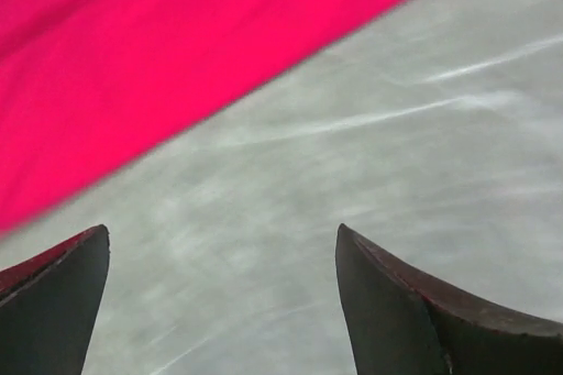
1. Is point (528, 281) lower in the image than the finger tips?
yes
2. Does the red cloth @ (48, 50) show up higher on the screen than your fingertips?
yes
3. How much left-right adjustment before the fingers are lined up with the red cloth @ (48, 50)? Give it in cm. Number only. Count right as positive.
-13.0
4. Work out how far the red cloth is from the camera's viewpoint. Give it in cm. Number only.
30.9
